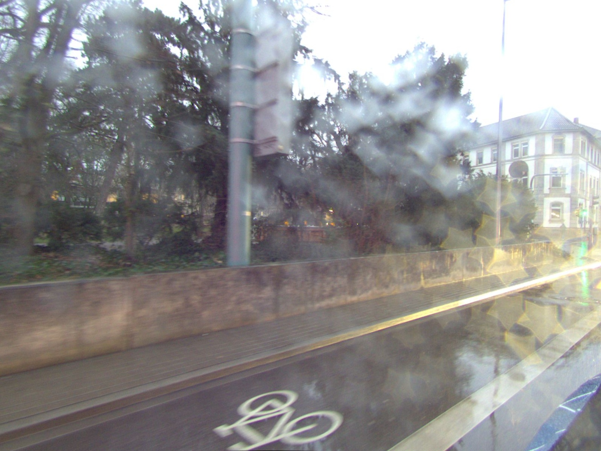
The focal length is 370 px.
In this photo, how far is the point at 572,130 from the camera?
45.4m

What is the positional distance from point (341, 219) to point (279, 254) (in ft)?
10.6

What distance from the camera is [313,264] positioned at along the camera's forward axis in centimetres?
962

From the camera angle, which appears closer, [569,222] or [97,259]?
[97,259]

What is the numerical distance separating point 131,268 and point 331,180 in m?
5.40

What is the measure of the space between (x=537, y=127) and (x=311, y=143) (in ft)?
144

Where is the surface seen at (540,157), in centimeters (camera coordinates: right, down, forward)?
(2828, -776, 4640)

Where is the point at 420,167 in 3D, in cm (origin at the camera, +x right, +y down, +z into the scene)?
(349, -163, 1121)

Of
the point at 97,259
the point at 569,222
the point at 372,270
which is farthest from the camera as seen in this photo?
the point at 569,222

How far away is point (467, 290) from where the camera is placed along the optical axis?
8.43 m

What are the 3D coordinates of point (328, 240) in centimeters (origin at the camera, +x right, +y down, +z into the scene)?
(67, 35, 914)

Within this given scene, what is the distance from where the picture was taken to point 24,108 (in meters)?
4.95

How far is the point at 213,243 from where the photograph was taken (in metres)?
7.61

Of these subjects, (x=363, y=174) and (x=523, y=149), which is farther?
(x=523, y=149)

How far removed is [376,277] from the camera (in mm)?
7149

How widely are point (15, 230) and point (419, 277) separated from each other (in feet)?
37.9

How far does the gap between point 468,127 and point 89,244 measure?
46.7 ft

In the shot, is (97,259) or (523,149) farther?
(523,149)

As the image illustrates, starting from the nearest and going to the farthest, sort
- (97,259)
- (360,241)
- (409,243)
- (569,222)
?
(360,241) → (97,259) → (409,243) → (569,222)

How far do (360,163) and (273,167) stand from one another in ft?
9.15

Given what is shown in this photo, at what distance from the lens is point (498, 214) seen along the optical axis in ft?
50.6

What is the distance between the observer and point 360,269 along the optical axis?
22.4ft

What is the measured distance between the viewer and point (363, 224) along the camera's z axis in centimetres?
1145
